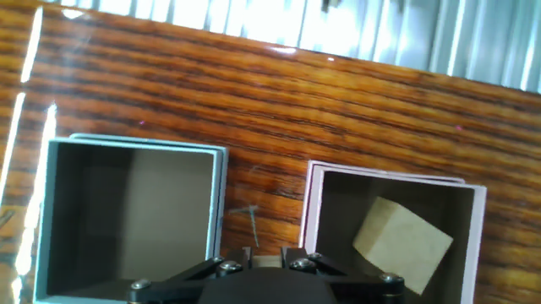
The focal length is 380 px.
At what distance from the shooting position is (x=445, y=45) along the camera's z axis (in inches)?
16.12

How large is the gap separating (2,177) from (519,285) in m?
0.56

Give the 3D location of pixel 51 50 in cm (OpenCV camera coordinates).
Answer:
(-23.5, -10.4, 40.6)

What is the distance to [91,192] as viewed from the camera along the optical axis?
400 millimetres

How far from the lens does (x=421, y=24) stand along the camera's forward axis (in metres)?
0.41

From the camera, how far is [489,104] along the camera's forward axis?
0.41 m

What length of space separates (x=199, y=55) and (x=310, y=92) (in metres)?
0.12

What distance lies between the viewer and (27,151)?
0.41m

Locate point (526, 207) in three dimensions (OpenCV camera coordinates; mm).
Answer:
(270, 63, 408)

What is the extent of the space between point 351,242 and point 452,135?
0.516 ft

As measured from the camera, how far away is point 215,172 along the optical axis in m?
0.34

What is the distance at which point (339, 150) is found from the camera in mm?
408

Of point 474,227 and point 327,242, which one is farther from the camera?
point 327,242

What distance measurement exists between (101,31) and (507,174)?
0.46m

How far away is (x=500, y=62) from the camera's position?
40.9cm

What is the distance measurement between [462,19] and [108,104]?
0.39 meters

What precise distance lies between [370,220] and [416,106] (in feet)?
0.43

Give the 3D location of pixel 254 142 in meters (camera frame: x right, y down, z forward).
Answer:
(-0.019, -0.007, 0.408)

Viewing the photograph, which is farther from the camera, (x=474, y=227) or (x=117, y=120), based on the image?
(x=117, y=120)

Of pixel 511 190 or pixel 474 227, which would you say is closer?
pixel 474 227

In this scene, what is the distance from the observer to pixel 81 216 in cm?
40.0
